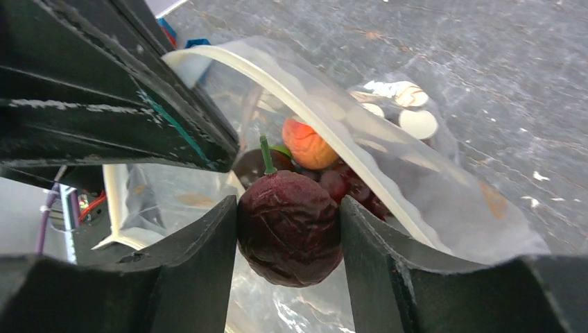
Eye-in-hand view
- aim check on the orange-red fruit near [305, 144], tolerance 4 cm
- no
- remaining gripper advance to the orange-red fruit near [305, 144]?
- 10.8 cm
- distance from fingertips to the dark maroon wrinkled fruit near [290, 225]?
- 2.3 cm
